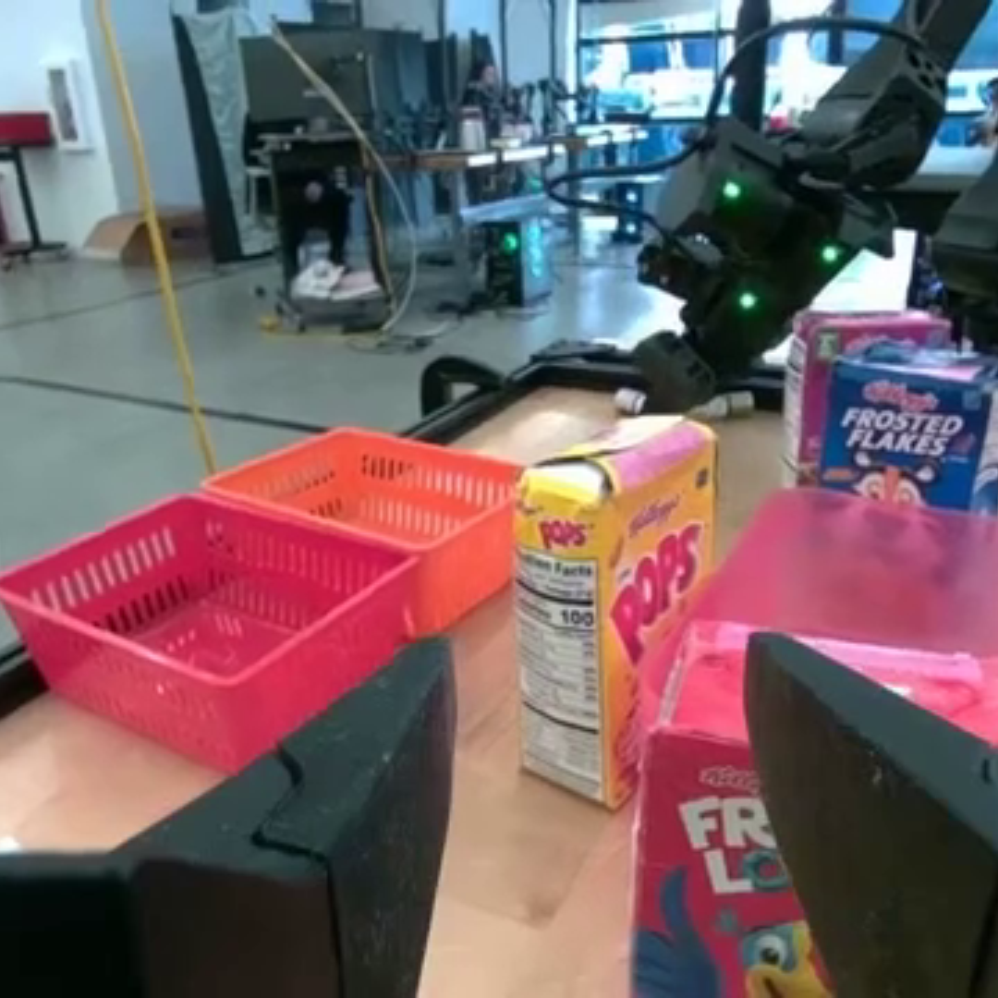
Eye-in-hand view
> Is the yellow box located at x=608, y=636 located at the right of the gripper, in this picture? Return a boolean.
True
> After going 10 centimeters forward, am I still short of the blue cereal box located at x=921, y=439? Return a boolean.
True
> What is the remaining forward travel for the fingers to reach the yellow box located at x=608, y=636? Give it in centimetres. Number only.
16.2
> Looking at the gripper, is the blue cereal box located at x=921, y=439 off to its left or its right?
right
